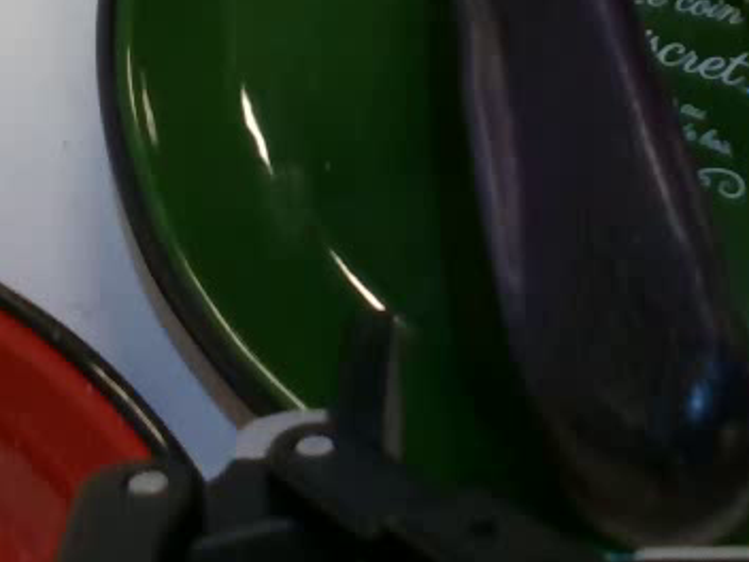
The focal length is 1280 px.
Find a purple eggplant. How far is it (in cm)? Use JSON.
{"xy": [626, 337], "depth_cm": 21.5}
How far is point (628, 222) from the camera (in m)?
0.222
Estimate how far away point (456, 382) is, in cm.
25.9
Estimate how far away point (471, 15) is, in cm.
25.3
